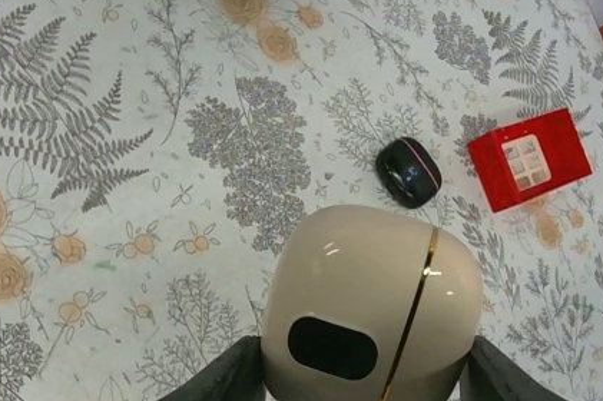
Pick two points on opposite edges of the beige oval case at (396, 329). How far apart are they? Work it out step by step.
Real span ≈ 4.2 cm
Opposite edges: (269, 294), (467, 350)
Apparent span = √((467 − 269)² + (350 − 294)²) = 206 px
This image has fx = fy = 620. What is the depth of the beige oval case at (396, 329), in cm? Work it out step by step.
Depth = focal length × real span / apparent span = 620 × 4.2 / 206 = 12.6 cm
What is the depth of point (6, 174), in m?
0.366
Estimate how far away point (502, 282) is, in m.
0.523
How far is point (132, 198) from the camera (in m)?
0.397
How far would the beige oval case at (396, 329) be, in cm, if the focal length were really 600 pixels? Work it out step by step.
Depth = focal length × real span / apparent span = 600 × 4.2 / 206 = 12.2 cm
